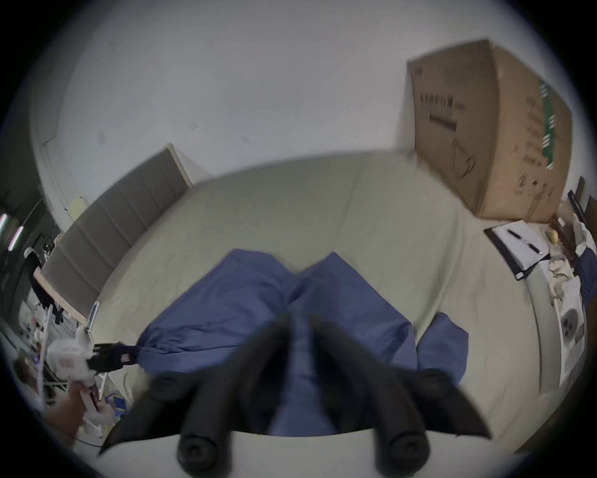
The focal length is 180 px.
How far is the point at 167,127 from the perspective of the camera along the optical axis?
84.8cm

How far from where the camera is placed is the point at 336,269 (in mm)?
320

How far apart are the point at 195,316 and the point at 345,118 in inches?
38.37

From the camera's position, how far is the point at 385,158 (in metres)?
0.670

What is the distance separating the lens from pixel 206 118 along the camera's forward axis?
806 mm

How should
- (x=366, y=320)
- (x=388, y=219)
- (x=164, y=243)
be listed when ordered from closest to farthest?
(x=366, y=320), (x=388, y=219), (x=164, y=243)

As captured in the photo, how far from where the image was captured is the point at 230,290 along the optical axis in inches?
13.47

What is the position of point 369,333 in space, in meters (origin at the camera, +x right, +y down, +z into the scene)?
(0.103, 0.137, 0.220)

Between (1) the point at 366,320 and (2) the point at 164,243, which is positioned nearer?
(1) the point at 366,320

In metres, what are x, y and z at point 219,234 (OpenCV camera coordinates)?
(-0.242, -0.015, 0.510)

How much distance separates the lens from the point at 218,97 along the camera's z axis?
71.3 cm

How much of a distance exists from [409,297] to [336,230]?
8.58 inches

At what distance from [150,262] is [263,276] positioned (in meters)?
0.511

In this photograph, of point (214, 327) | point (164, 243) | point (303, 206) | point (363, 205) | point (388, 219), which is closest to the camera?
point (214, 327)

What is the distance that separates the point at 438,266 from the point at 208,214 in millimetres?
748

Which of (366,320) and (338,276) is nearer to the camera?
(366,320)

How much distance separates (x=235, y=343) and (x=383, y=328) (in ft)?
0.776

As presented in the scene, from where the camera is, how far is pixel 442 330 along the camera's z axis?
184mm

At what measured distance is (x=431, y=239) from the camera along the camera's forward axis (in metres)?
0.312

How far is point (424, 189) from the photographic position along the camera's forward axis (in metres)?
0.451

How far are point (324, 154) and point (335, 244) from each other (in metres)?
0.667

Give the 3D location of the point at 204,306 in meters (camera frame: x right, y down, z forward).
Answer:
(-0.198, 0.142, 0.324)

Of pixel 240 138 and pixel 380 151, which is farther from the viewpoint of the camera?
pixel 240 138
